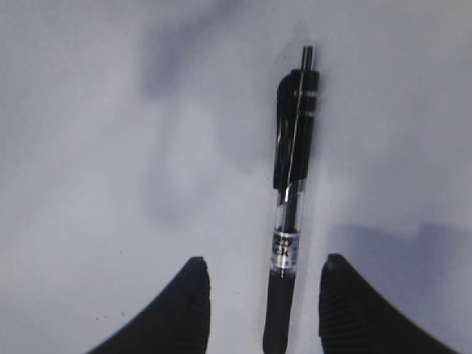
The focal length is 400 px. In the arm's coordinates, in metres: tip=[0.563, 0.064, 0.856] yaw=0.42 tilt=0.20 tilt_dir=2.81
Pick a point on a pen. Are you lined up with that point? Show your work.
Pen: at (297, 88)
Spot straight below the gripper: (277, 206)
Gap right in the picture ≈ 0.007 m
Gap up in the picture ≈ 0.048 m
Picture right, in the arm's axes = (cos(yaw), sin(yaw)) = (cos(0.42), sin(0.42)) = (0.913, 0.408)
Picture up, in the arm's axes = (-sin(yaw), cos(yaw)) = (-0.408, 0.913)
Move = gap right × picture right + gap up × picture up = 0.007 × (0.913, 0.408) + 0.048 × (-0.408, 0.913) = (-0.013, 0.047) m
Goal = tip + move = (0.563, 0.064) + (-0.013, 0.047) = (0.550, 0.111) m
Length of the move = √((-0.013)² + 0.047²) = 0.049 m
Lined up (within 0.02 m)? 0.049 ≥ 0.02, so no
